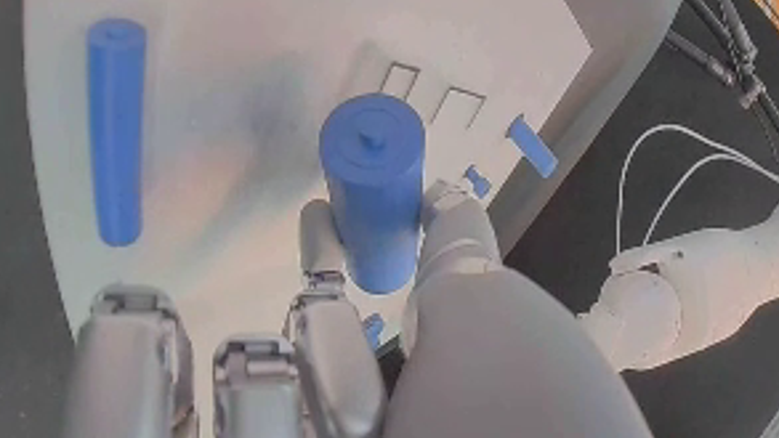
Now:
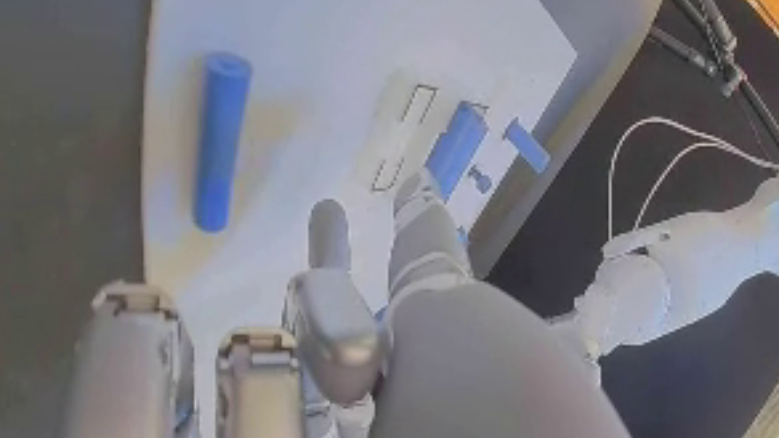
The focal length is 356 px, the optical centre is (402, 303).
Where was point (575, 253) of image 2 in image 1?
[579, 268]
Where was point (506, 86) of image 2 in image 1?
[509, 75]
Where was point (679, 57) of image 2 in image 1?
[696, 63]
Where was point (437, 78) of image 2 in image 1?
[420, 57]
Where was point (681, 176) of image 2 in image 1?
[696, 189]
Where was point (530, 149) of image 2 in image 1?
[536, 151]
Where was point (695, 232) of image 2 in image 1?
[709, 250]
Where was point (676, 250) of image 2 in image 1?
[689, 269]
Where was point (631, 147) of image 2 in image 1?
[643, 155]
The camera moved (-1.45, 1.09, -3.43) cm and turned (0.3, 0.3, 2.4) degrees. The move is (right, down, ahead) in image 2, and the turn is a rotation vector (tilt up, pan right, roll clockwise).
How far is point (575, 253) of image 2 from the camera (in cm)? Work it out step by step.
Same point in image 1: (579, 268)
Lens distortion: too large to triangulate
Depth ≈ 75.9 cm
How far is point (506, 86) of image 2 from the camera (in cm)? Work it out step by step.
Same point in image 1: (509, 75)
Lens distortion: too large to triangulate
Depth ≈ 24.7 cm
